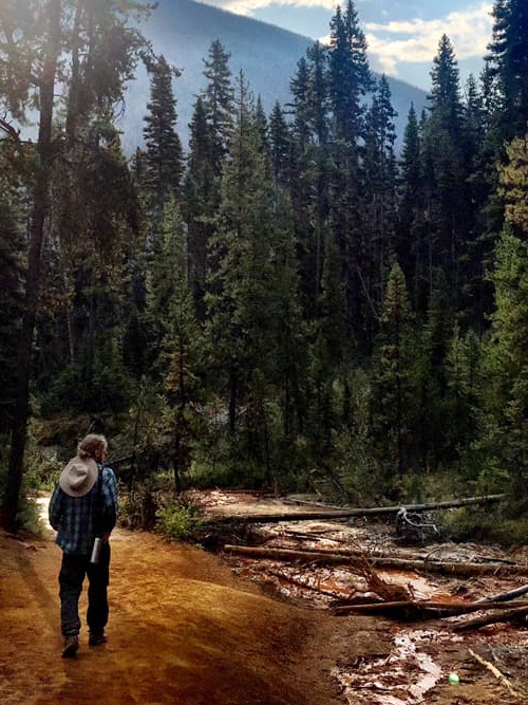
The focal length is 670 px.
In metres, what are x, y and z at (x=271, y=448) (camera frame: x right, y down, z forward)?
(0.32, 4.25, 30.71)

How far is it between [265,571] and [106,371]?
3059 centimetres

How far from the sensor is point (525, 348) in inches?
913

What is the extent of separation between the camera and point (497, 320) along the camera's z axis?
24148 millimetres

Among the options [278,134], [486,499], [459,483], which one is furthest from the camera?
[278,134]

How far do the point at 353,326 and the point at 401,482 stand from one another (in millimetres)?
34754

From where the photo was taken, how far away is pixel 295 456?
30938 mm

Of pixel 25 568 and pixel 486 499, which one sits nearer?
pixel 25 568

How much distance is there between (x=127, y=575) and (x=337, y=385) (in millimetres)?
28930

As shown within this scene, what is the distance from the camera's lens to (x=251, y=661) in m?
8.98

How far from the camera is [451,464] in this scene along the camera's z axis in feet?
105

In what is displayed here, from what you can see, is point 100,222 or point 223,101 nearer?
point 100,222

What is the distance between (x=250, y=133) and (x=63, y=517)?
35784mm

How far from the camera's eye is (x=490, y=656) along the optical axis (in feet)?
32.6

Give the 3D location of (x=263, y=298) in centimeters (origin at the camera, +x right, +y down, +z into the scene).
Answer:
(-5, -277, 3359)

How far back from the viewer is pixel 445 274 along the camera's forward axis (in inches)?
2263

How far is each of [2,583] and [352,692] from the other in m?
5.92

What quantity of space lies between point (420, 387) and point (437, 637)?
877 inches

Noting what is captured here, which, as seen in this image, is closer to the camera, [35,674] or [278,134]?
[35,674]

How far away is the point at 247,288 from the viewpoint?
33.6 m

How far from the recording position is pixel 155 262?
5029 cm

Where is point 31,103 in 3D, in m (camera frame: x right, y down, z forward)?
(-5.73, -6.12, 15.61)

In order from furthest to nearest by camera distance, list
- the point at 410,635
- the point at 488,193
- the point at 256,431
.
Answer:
the point at 488,193 → the point at 256,431 → the point at 410,635
